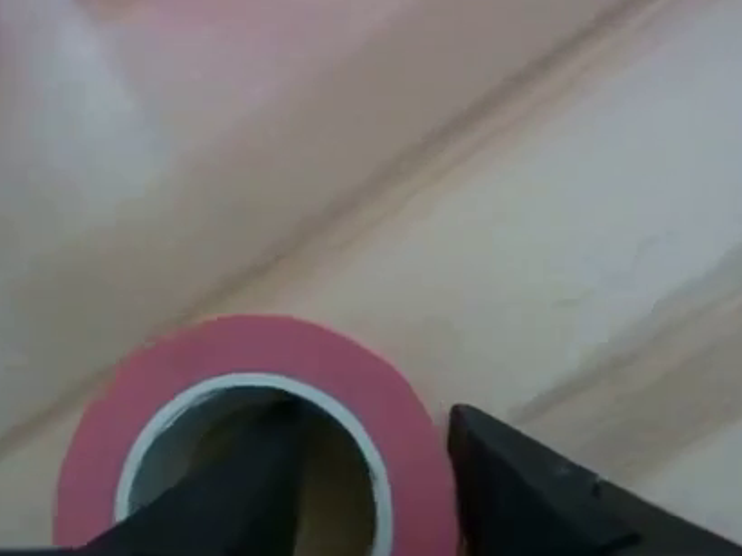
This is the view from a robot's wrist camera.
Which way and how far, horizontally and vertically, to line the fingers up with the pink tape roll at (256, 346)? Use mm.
About 21 millimeters to the left and 20 millimeters up.
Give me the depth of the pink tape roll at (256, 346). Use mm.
Close to 94 millimeters.
